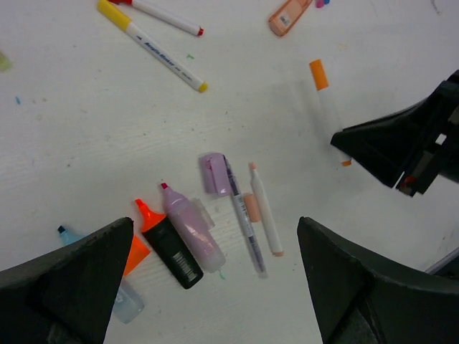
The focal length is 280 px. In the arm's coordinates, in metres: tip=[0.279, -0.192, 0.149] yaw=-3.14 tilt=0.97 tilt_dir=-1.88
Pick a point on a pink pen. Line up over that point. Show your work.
Pink pen: pixel (188, 222)
Where the gripper would land: (168, 207)
Offset right in the picture ≈ 0.020 m
Offset up in the picture ≈ -0.015 m
Picture right, in the arm's axes = (cos(yaw), sin(yaw)) = (cos(-3.14), sin(-3.14)) = (-1.000, -0.002)
Picture up, in the arm's axes = (-sin(yaw), cos(yaw)) = (0.002, -1.000)
Move = offset right * picture right + offset up * picture up = 0.020 * (-1.000, -0.002) + (-0.015) * (0.002, -1.000) = (-0.020, 0.015) m
Target = tip + move = (0.279, -0.192) + (-0.020, 0.015) = (0.259, -0.177) m
Distance to move = sqrt((-0.020)^2 + 0.015^2) = 0.025 m
Lined up before the move (within 0.02 m)? 0.025 >= 0.02, so no
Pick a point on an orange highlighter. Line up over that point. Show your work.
Orange highlighter: pixel (290, 11)
Where the gripper would land: (168, 207)
Offset right in the picture ≈ 0.142 m
Offset up in the picture ≈ 0.233 m
Picture right, in the arm's axes = (cos(yaw), sin(yaw)) = (cos(-3.14), sin(-3.14)) = (-1.000, -0.002)
Picture up, in the arm's axes = (-sin(yaw), cos(yaw)) = (0.002, -1.000)
Move = offset right * picture right + offset up * picture up = 0.142 * (-1.000, -0.002) + 0.233 * (0.002, -1.000) = (-0.142, -0.233) m
Target = tip + move = (0.279, -0.192) + (-0.142, -0.233) = (0.137, -0.425) m
Distance to move = sqrt((-0.142)^2 + (-0.233)^2) = 0.273 m
Lined up before the move (within 0.02 m)? 0.273 >= 0.02, so no
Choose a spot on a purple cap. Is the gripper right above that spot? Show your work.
Purple cap: pixel (212, 164)
Where the gripper would land: (168, 207)
Offset right in the picture ≈ 0.042 m
Offset up in the picture ≈ 0.042 m
Picture right, in the arm's axes = (cos(yaw), sin(yaw)) = (cos(-3.14), sin(-3.14)) = (-1.000, -0.002)
Picture up, in the arm's axes = (-sin(yaw), cos(yaw)) = (0.002, -1.000)
Move = offset right * picture right + offset up * picture up = 0.042 * (-1.000, -0.002) + 0.042 * (0.002, -1.000) = (-0.042, -0.042) m
Target = tip + move = (0.279, -0.192) + (-0.042, -0.042) = (0.237, -0.234) m
Distance to move = sqrt((-0.042)^2 + (-0.042)^2) = 0.059 m
Lined up (within 0.02 m)? 0.059 >= 0.02, so no
